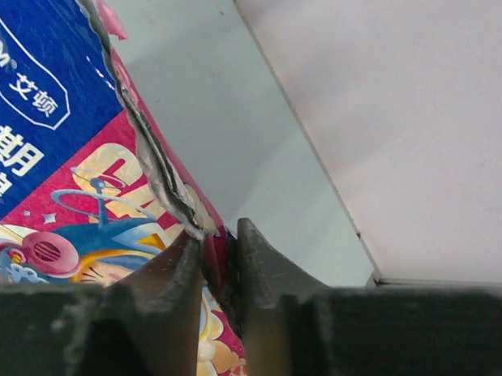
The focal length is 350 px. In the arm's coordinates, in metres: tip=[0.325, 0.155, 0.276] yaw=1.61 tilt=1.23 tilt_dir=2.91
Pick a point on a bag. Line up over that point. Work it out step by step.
Bag: at (30, 163)
Going straight down, the gripper lands at: (68, 252)
Offset right in the image ≈ -0.070 m
Offset up in the image ≈ 0.024 m
Image right, in the arm's axes = (cos(yaw), sin(yaw)) = (cos(1.61), sin(1.61)) = (-0.039, 0.999)
Image up, in the arm's axes = (-sin(yaw), cos(yaw)) = (-0.999, -0.039)
Move = offset right · image right + offset up · image up = -0.070 · (-0.039, 0.999) + 0.024 · (-0.999, -0.039) = (-0.021, -0.071) m
Goal = tip + move = (0.325, 0.155) + (-0.021, -0.071) = (0.304, 0.084) m
Length of the move = √((-0.021)² + (-0.071)²) = 0.074 m
Lined up before moving (within 0.02 m)? 0.074 ≥ 0.02, so no
